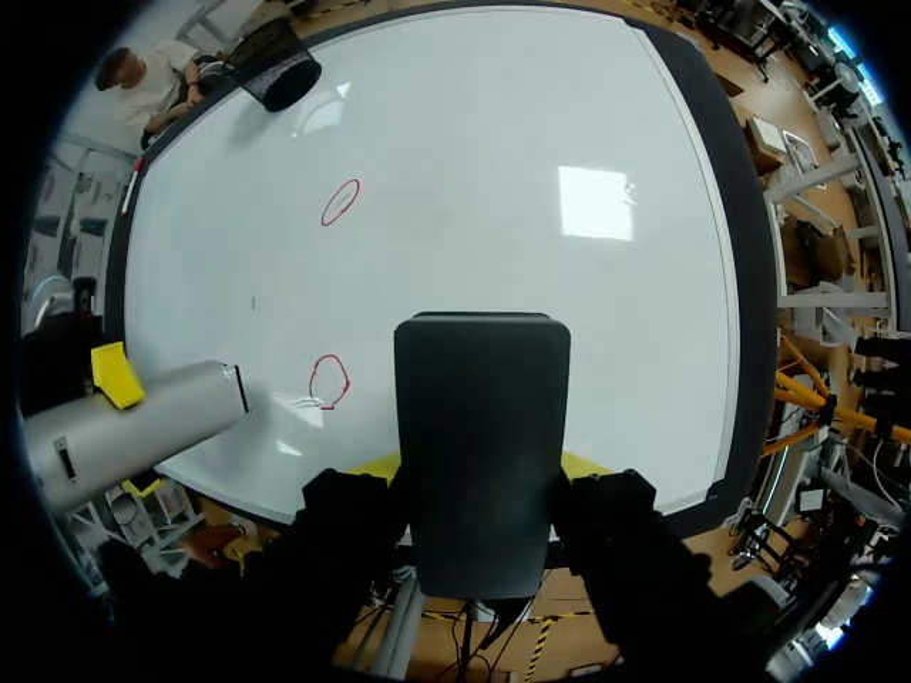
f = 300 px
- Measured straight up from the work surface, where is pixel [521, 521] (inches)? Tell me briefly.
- It's 5.3 inches up.
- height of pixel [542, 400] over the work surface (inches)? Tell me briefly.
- Its height is 5.3 inches.
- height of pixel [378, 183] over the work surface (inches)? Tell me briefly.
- It's 0.0 inches up.
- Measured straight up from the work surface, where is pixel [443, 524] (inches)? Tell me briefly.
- Its height is 5.4 inches.
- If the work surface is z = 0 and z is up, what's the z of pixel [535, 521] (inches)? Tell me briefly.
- Its height is 5.3 inches.
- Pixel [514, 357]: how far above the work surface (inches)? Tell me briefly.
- It's 5.4 inches up.
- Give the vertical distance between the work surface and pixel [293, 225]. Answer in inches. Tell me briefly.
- Its height is 0.0 inches.
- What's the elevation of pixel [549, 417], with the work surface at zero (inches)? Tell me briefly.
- Its height is 5.3 inches.
